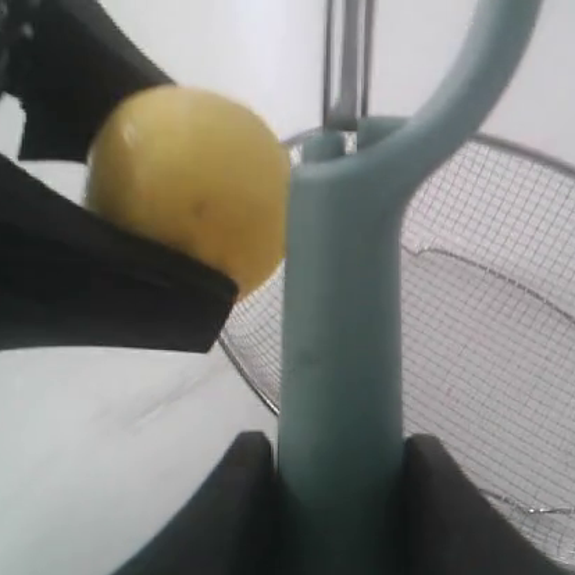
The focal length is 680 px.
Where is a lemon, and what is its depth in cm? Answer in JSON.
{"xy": [188, 172], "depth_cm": 13.7}
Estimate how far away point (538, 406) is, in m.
0.39
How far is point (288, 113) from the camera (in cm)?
50.0
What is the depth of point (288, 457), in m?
0.10
